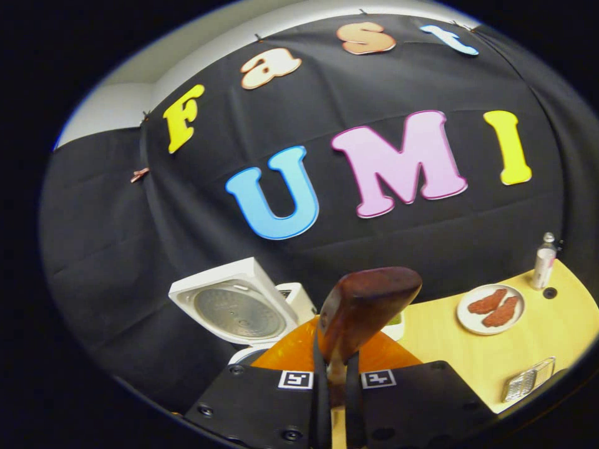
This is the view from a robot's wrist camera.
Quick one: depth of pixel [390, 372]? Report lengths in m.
Looks like 0.054 metres.

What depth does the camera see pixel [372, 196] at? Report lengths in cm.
I'd say 57.3 centimetres.

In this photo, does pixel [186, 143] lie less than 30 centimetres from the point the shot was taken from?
No

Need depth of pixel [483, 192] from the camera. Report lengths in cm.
42.5 centimetres.

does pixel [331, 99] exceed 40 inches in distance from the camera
No

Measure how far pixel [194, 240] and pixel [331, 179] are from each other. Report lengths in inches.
About 23.2 inches.

